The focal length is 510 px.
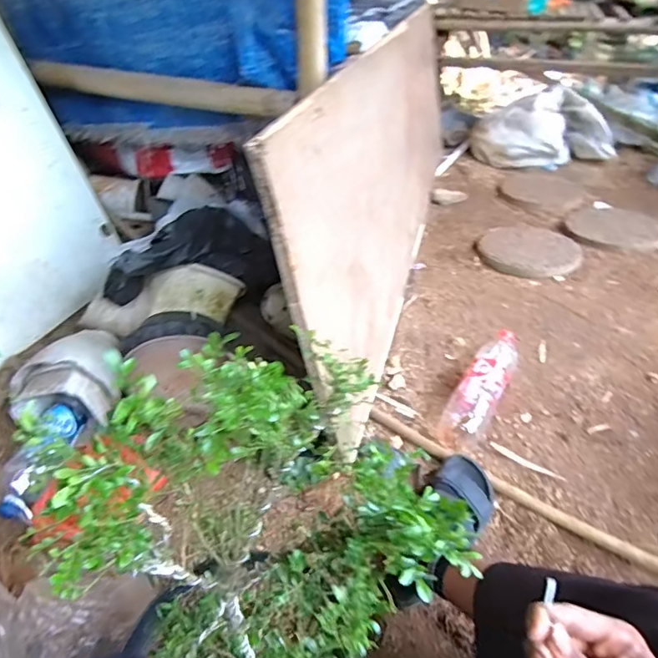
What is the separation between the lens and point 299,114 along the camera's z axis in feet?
2.280

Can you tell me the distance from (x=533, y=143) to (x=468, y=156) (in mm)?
303

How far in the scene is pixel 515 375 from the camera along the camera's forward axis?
1150 mm

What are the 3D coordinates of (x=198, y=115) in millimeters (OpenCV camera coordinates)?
(-339, -553, 1313)

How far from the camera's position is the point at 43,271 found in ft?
4.265

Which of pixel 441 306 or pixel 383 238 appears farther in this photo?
pixel 441 306

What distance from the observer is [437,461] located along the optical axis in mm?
977

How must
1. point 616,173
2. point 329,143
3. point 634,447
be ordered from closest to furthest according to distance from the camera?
1. point 329,143
2. point 634,447
3. point 616,173

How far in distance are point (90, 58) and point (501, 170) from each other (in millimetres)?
1683

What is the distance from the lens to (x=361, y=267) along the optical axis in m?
1.011

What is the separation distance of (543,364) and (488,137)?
56.63 inches

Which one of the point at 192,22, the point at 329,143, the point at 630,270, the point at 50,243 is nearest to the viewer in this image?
the point at 329,143

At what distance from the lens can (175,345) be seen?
3.173ft

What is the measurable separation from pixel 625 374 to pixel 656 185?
4.439 feet

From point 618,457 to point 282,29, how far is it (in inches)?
42.63

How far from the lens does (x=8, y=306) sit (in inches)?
48.63

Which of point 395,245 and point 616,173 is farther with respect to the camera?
point 616,173

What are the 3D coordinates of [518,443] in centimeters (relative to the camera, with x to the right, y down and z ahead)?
(38.0, 23.1, 101.5)

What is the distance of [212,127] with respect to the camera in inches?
52.71

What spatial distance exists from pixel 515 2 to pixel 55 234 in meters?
2.054

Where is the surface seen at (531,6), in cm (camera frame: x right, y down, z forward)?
(85.2, -135.7, 211.6)

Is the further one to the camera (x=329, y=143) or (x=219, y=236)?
(x=219, y=236)

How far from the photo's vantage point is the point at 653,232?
1.636 meters
